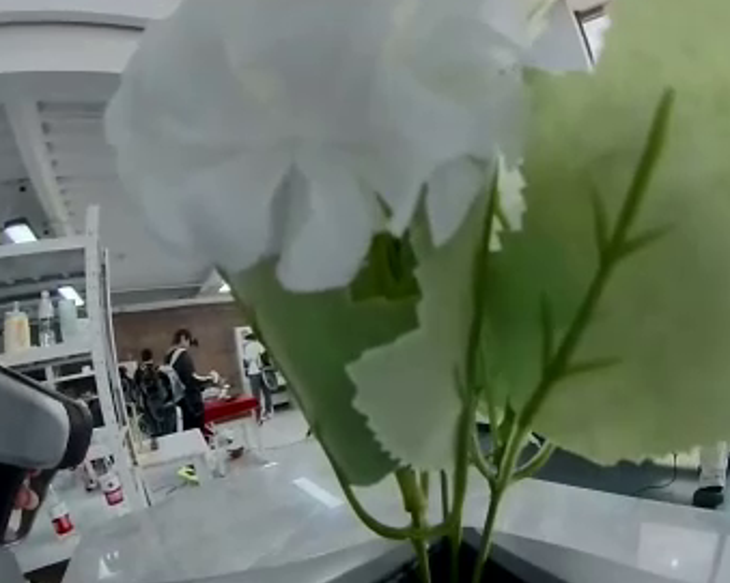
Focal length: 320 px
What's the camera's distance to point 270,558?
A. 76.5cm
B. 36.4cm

B.

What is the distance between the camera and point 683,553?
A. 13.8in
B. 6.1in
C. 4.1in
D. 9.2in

B.

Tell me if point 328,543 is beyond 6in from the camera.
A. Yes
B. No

A.

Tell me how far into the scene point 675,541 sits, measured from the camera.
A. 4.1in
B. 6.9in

B.

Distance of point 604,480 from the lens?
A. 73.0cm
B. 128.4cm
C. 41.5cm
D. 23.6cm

B.

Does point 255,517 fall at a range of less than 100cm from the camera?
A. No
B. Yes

B.

